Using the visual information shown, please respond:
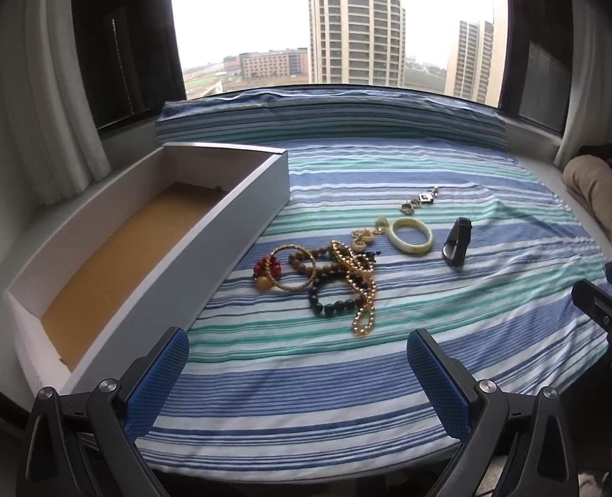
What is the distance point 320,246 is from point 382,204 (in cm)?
16.4

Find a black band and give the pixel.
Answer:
(458, 247)

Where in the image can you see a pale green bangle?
[409, 236]

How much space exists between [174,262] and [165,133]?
611 mm

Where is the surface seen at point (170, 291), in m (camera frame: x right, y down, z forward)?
(-0.144, 0.045, 0.248)

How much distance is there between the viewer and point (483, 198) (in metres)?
0.489

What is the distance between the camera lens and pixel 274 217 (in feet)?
1.440

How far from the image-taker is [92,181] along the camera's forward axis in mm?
642

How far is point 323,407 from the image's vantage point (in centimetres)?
22.9

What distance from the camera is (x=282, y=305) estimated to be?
32.1 cm

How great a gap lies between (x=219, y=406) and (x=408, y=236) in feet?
1.199

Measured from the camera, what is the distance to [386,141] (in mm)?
691

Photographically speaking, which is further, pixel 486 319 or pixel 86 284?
pixel 86 284

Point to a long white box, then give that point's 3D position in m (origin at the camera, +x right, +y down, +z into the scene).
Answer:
(231,213), at (-0.094, -0.045, 0.321)

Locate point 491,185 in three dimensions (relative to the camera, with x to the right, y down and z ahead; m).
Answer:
(0.484, -0.169, 0.542)

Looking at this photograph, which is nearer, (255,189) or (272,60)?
(255,189)

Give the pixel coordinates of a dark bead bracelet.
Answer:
(334, 305)

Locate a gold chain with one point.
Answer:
(364, 298)

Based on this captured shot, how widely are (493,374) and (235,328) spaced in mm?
331

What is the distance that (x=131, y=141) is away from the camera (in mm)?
654

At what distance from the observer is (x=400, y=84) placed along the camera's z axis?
76.9 cm

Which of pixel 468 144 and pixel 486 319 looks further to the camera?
pixel 468 144

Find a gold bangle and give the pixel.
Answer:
(293, 268)
